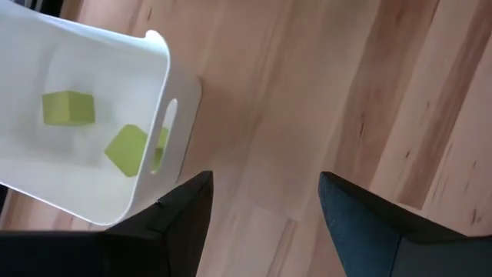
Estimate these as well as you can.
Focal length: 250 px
Using the usual image convention with the origin at the top-left corner, which has a greater row index: the green block at (67, 105) or the light green cube at (124, 151)?
the light green cube
If you guide a person sharing the camera's view toward the green block at (67, 105) by clock directions, with 12 straight ahead, is it closer to 9 o'clock or 3 o'clock?
9 o'clock
With scissors working up from the picture's bottom, which of the green block at (67, 105) or the light green cube at (124, 151) do they reach first?
the light green cube
